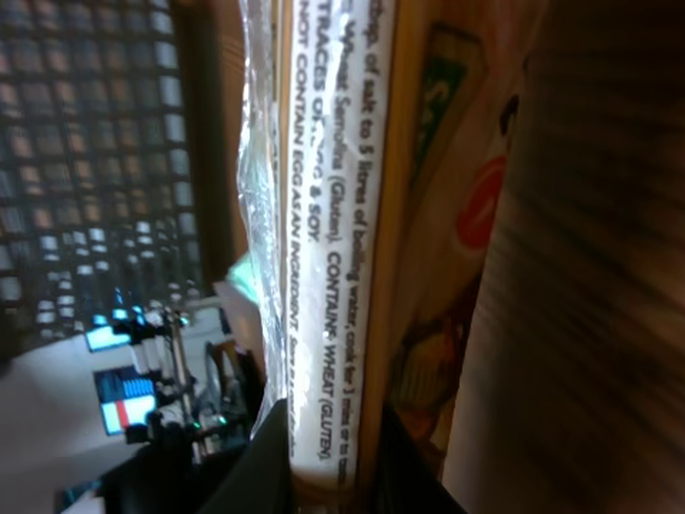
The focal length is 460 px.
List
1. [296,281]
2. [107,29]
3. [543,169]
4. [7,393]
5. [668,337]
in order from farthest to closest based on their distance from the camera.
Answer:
[7,393] → [107,29] → [543,169] → [668,337] → [296,281]

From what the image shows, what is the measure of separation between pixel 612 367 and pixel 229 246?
0.50m

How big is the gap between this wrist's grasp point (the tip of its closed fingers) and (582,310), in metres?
0.08

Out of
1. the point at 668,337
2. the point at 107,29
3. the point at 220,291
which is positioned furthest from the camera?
the point at 220,291

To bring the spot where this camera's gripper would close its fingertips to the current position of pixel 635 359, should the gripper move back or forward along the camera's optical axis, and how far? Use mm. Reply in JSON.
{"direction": "forward", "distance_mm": 20}

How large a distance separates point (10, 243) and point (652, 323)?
514 millimetres

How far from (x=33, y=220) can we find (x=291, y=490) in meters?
0.48

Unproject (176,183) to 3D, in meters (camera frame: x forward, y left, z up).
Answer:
(0.502, 0.182, 0.080)

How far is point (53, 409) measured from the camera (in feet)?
13.55

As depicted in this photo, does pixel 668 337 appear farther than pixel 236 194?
No

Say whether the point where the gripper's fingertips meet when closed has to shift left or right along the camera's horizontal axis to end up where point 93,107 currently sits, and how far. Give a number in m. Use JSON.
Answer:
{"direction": "left", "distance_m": 0.232}

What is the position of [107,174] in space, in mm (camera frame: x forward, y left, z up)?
(460, 237, 83)

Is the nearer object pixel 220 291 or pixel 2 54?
pixel 2 54

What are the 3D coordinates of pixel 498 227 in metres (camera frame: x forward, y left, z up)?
(0.150, -0.050, 0.009)

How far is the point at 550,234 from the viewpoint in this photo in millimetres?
132

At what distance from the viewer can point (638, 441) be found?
0.12m

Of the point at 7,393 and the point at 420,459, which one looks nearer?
the point at 420,459

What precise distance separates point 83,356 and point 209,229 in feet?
14.12

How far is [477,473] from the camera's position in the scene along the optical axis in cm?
18.3

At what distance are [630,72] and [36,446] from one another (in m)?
5.25

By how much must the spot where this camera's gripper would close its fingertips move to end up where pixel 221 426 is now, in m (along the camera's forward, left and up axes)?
(0.397, 0.127, -0.146)

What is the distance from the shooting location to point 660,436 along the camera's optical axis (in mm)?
112

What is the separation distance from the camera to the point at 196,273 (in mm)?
565

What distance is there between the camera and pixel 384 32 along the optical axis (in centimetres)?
4.5

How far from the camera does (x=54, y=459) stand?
165.48 inches

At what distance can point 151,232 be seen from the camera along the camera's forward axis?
511 mm
